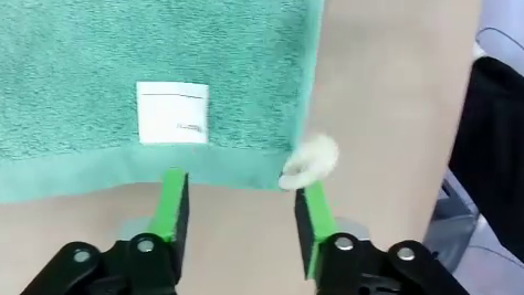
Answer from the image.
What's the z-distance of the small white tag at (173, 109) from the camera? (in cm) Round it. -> 18
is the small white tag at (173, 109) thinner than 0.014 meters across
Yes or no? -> no
